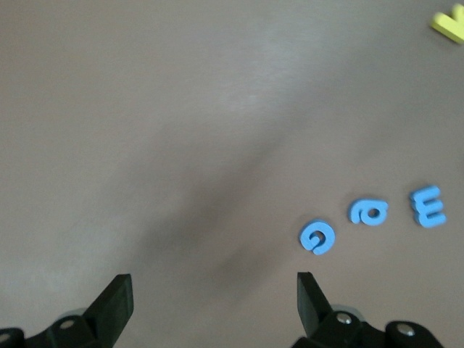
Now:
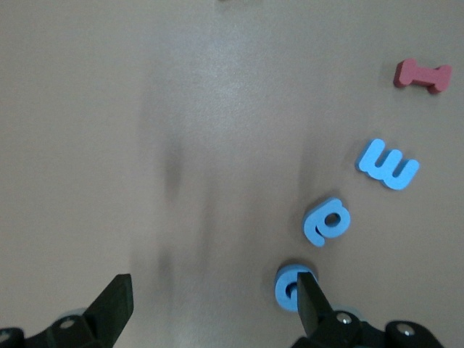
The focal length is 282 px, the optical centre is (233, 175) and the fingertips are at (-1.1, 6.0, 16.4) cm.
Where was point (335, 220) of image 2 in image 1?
[374, 214]
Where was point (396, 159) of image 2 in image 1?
[437, 208]
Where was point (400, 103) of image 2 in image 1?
out of view
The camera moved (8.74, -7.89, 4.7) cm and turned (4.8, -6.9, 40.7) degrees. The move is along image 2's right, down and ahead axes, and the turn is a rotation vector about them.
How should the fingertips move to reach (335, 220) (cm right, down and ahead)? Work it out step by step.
Match in image 1: (374, 214)
Lens distortion: small
Without the rotation = (374, 214) rotated by (-4.8, 6.9, -40.7) degrees = (416, 118)
Shift in y = 118 − 220 = -102 px
Pixels from centre = 118 − 175 = -57 px
Depth = (focal length × move down − pixels from centre × move ahead) ÷ shift = (282 × (-7.89) − (-57) × 4.7) ÷ (-102) = (-2224.98 − (-267.9)) ÷ (-102) = -1957.08 ÷ (-102) = 19.2 cm
Right of the camera = (x − centre x) × depth ÷ focal length = (335 − 233) × 19.2 ÷ 282 = 6.9 cm
Down from the camera = (y − centre y) × depth ÷ focal length = (220 − 175) × 19.2 ÷ 282 = 3.1 cm
From the fingertips = (right, down, depth) − fingertips = (6.9, 3.1, 19.2) − (-1.1, 6.0, 16.4) = (8.0, -2.9, 2.8) cm
Would the fingertips close on that exact spot? no
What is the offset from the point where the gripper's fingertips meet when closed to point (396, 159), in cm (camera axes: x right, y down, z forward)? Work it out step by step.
Match in image 1: (437, 208)
Lens distortion: small
Without the rotation = (437, 208) rotated by (-4.8, 6.9, -40.7) degrees = (466, 68)
Shift in y = 68 − 159 = -91 px
Pixels from centre = 68 − 175 = -107 px
Depth = (focal length × move down − pixels from centre × move ahead) ÷ shift = (282 × (-7.89) − (-107) × 4.7) ÷ (-91) = (-2224.98 − (-502.9)) ÷ (-91) = -1722.08 ÷ (-91) = 18.9 cm
Right of the camera = (x − centre x) × depth ÷ focal length = (396 − 233) × 18.9 ÷ 282 = 10.9 cm
Down from the camera = (y − centre y) × depth ÷ focal length = (159 − 175) × 18.9 ÷ 282 = -1.1 cm
From the fingertips = (right, down, depth) − fingertips = (10.9, -1.1, 18.9) − (-1.1, 6.0, 16.4) = (12.0, -7.1, 2.5) cm
Would the fingertips close on that exact spot? no
